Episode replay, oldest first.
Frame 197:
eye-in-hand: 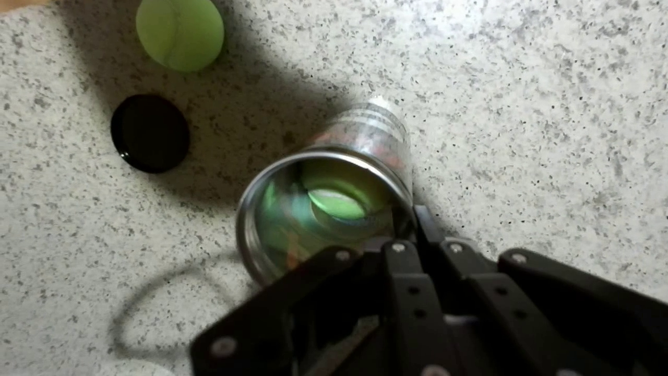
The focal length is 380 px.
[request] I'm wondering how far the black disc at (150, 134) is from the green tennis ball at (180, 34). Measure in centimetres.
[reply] 12.1
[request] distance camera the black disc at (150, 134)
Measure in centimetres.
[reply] 37.6
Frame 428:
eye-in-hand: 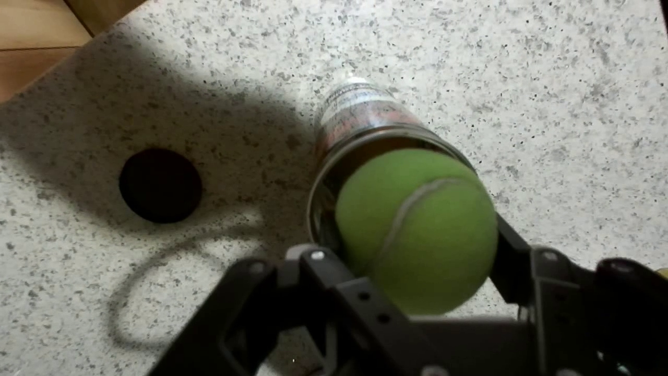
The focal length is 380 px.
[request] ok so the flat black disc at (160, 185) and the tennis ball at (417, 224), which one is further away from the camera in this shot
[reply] flat black disc
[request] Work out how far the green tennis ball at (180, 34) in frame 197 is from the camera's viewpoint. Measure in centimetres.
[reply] 29.6
